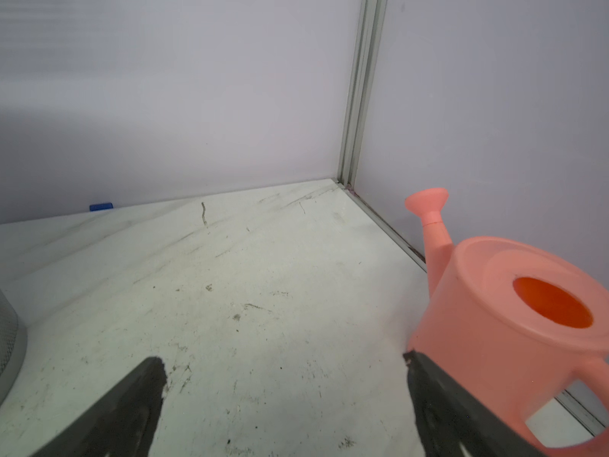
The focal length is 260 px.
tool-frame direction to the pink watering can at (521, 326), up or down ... down
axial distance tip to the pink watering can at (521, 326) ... 0.05 metres
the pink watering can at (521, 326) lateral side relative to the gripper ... right
